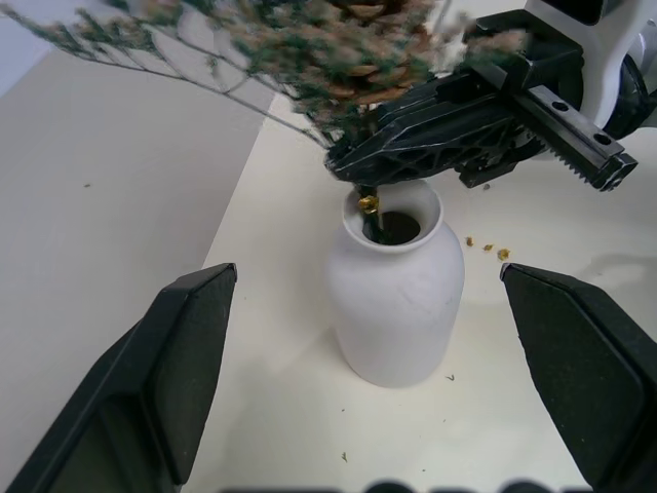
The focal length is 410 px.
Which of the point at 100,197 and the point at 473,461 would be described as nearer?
the point at 473,461

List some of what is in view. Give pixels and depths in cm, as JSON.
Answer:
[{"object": "stem", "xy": [372, 211], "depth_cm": 16.4}]

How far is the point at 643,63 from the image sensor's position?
6.53 inches

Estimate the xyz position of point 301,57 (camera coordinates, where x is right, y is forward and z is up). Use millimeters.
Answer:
(-8, 114, 54)

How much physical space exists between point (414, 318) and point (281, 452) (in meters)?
0.13

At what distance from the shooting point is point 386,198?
166 mm

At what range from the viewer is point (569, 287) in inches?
3.11

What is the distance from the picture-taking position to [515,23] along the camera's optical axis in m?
0.16

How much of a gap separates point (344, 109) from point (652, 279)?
0.883 feet

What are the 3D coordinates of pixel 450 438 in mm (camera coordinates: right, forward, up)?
(71, 233, -111)

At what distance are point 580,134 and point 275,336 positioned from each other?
0.709 feet

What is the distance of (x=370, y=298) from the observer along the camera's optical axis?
0.17 m

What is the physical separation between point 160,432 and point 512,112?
0.464 ft

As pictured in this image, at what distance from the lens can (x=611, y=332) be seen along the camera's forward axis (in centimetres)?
6.7

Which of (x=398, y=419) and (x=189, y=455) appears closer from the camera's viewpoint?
(x=189, y=455)

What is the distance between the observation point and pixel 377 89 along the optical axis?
0.12m

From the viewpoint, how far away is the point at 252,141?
0.39m
